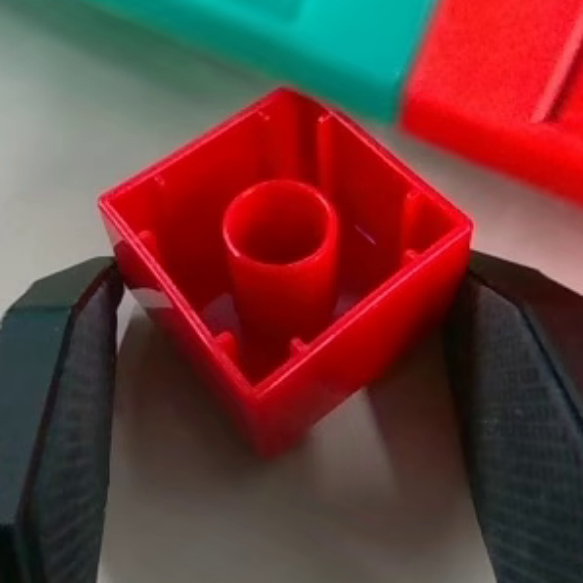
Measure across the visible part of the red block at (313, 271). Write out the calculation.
True span: about 3.4 cm
Edge pixels: (205, 135), (387, 365)
Span in pixels = sqrt((387 - 205)^2 + (365 - 135)^2) = 293 px
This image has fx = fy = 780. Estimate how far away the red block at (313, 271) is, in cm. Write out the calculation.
Distance = focal length * true span / span in pixels = 780 * 3.4 / 293 = 9.1 cm
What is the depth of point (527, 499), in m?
0.069
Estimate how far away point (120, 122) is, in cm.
12.5
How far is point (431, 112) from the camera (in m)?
0.084
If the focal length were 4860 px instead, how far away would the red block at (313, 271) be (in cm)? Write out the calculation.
Distance = focal length * true span / span in pixels = 4860 * 3.4 / 293 = 56.4 cm
